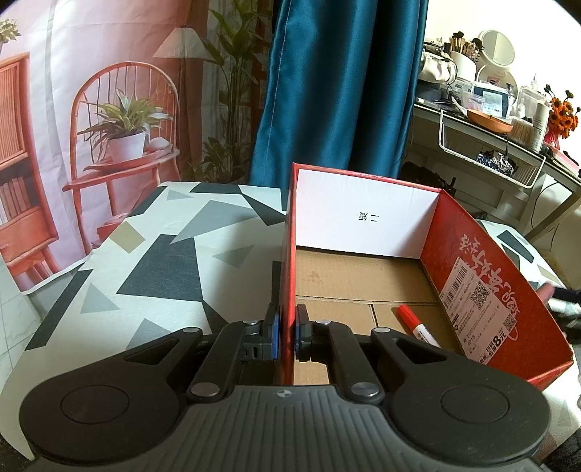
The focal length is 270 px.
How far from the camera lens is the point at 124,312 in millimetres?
268

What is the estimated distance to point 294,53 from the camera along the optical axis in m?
0.43

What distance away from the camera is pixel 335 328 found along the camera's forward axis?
3.78 inches

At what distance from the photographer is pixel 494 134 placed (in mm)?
563

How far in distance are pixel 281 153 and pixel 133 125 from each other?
21.89 inches

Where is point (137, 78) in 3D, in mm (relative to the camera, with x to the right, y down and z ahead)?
(-478, -541, 666)

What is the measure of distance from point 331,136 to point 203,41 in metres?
0.72

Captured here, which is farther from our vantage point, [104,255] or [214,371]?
[104,255]

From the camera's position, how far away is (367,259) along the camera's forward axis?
1.300 ft

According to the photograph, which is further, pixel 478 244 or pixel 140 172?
pixel 140 172

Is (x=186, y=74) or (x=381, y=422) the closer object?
(x=381, y=422)

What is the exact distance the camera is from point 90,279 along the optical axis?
299 mm

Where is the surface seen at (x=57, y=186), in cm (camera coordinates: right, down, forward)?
(-68.6, -17.8, 59.1)

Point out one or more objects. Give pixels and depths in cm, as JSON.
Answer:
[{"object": "red strawberry box", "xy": [472, 269], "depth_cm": 26.9}, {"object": "red marker", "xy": [415, 325], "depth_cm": 28.4}]

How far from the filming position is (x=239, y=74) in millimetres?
1015

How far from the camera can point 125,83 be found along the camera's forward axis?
2.099 feet

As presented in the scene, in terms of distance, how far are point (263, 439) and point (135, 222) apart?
0.47 meters

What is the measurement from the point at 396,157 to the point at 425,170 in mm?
542
